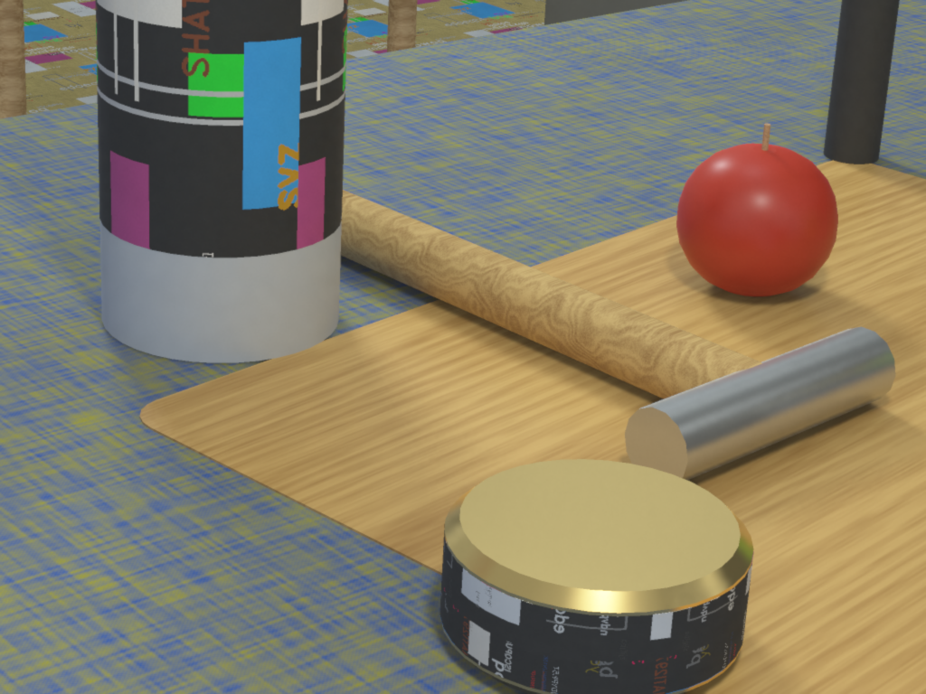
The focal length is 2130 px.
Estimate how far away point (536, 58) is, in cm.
115.3
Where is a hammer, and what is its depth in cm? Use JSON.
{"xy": [633, 347], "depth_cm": 73.9}
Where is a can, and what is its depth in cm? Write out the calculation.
Pixel: (595, 579)
Endpoints: (441, 576), (750, 576)
Apparent span = 750 - 441 = 309 px
Real span ~ 8.3 cm
Depth = focal length * real span / apparent span = 2130 * 8.3 / 309 = 57.2 cm
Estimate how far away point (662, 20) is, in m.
1.243
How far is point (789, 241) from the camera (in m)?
0.809
